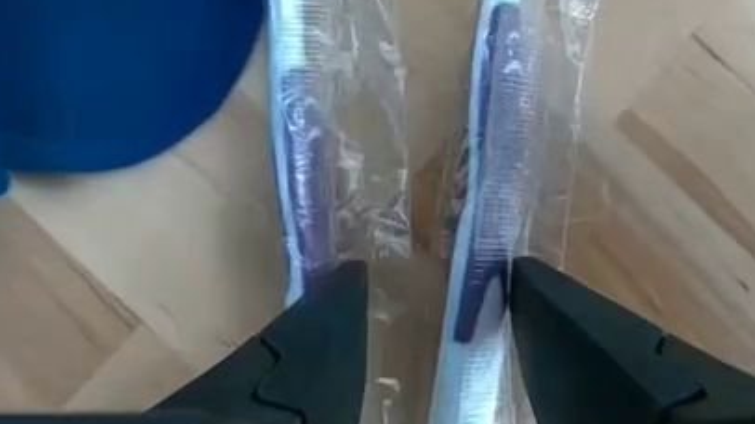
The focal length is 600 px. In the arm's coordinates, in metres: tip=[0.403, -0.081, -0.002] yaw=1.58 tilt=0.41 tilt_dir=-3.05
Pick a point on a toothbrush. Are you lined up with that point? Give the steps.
Toothbrush: pixel (473, 354)
Spot straight below the gripper: (450, 279)
Error right in the picture ≈ 0.004 m
Error up in the picture ≈ -0.013 m
Picture right, in the arm's axes = (cos(yaw), sin(yaw)) = (cos(1.58), sin(1.58)) = (-0.009, 1.000)
Picture up, in the arm's axes = (-sin(yaw), cos(yaw)) = (-1.000, -0.009)
Move = error right · picture right + error up · picture up = 0.004 · (-0.009, 1.000) + (-0.013) · (-1.000, -0.009) = (0.013, 0.004) m
New position = tip + move = (0.403, -0.081) + (0.013, 0.004) = (0.416, -0.077) m
Length of the move = √(0.013² + 0.004²) = 0.014 m
Lined up (within 0.02 m)? 0.014 < 0.02, so yes
